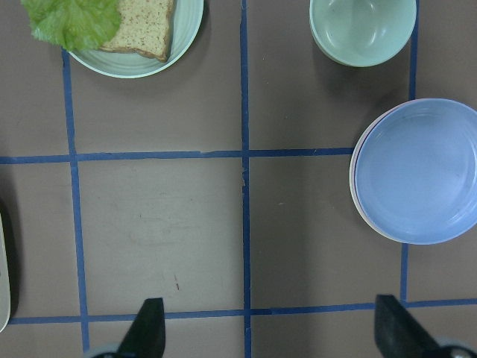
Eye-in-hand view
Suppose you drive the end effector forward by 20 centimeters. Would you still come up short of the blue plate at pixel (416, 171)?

yes

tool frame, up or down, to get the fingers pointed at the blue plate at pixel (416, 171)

up

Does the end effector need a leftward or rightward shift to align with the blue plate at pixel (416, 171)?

right

